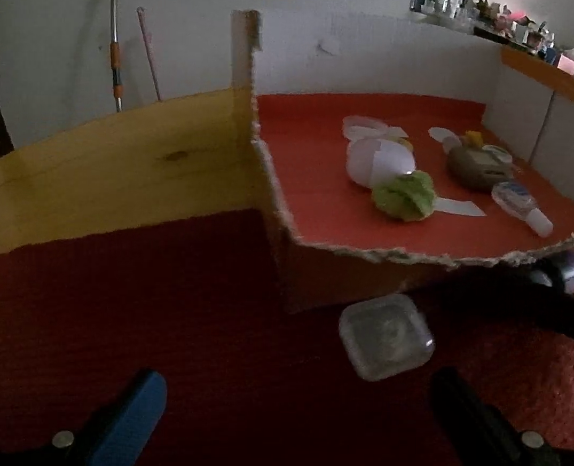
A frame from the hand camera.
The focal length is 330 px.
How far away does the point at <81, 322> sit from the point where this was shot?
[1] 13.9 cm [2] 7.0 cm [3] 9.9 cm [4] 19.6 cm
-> [1]
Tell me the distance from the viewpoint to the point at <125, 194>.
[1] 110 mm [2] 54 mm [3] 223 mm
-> [3]
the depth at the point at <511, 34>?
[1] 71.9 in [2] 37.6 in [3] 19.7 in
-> [2]
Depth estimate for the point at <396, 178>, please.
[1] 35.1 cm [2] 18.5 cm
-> [2]
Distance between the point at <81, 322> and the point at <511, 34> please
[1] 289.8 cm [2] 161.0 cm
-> [2]
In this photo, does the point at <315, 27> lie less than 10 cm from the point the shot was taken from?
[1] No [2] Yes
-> [1]
